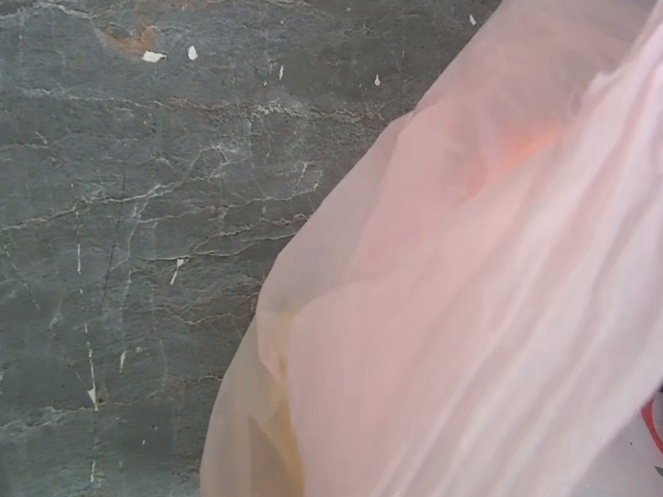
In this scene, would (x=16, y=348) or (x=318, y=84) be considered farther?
(x=318, y=84)

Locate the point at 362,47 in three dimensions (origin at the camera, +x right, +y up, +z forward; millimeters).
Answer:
(13, 79, 188)

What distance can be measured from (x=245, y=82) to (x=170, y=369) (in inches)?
4.02

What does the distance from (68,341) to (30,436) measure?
1.07 inches

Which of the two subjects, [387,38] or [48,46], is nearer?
[48,46]

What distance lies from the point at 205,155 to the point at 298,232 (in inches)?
1.68

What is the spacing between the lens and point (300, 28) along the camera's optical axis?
0.184 metres

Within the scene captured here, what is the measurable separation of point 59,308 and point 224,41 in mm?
107

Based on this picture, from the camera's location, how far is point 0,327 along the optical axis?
14.5cm

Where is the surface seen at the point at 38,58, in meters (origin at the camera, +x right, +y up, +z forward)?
(-0.102, 0.062, 0.163)

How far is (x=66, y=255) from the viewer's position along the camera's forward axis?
0.152 meters

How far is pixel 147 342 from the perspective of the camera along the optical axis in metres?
0.151

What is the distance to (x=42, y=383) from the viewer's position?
144 millimetres

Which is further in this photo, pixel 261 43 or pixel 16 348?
pixel 261 43

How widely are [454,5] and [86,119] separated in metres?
0.159

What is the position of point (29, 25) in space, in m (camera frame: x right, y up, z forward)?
(-0.106, 0.074, 0.165)

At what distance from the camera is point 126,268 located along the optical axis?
0.507 feet

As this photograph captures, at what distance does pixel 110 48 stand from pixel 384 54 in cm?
10.5

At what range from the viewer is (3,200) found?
152 millimetres

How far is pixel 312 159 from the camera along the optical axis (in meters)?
0.174

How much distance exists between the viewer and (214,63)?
17.5cm
